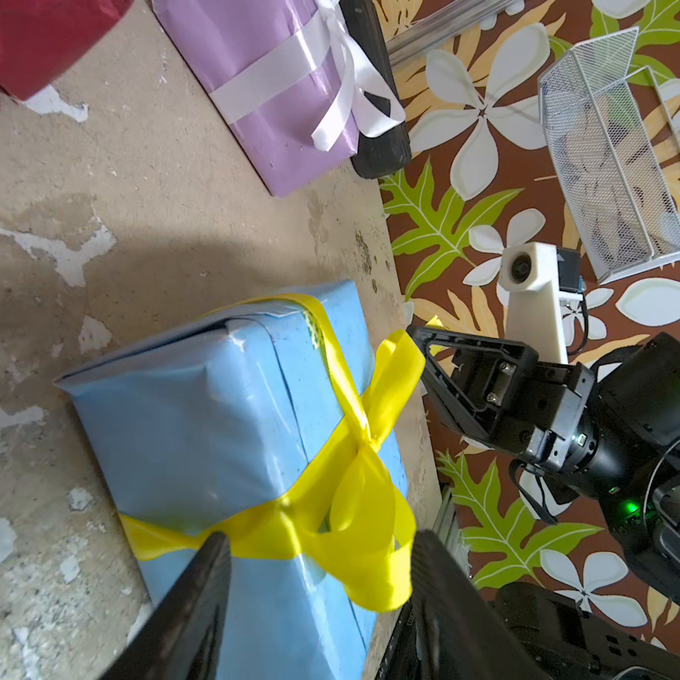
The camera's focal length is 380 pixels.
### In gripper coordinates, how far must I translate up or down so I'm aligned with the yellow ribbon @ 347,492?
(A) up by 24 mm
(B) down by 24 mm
(B) down by 24 mm

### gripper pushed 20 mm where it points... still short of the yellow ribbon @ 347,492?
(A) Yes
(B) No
(A) Yes

